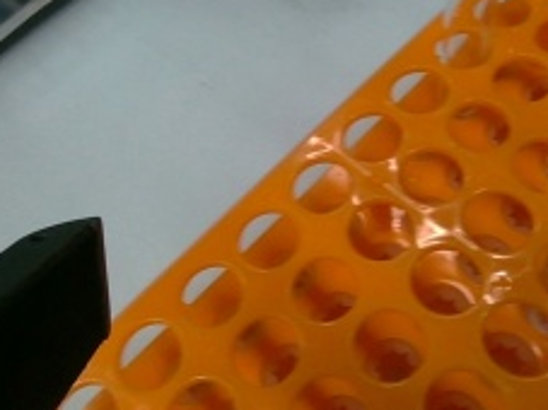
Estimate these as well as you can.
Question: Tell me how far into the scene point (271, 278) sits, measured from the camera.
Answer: about 145 millimeters

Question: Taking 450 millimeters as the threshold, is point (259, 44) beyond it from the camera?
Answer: nope

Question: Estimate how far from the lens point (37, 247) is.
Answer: about 83 millimeters

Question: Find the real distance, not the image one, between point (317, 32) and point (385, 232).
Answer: about 140 millimeters

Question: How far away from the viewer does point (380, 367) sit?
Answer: about 131 millimeters

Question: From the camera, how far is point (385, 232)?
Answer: about 147 millimeters

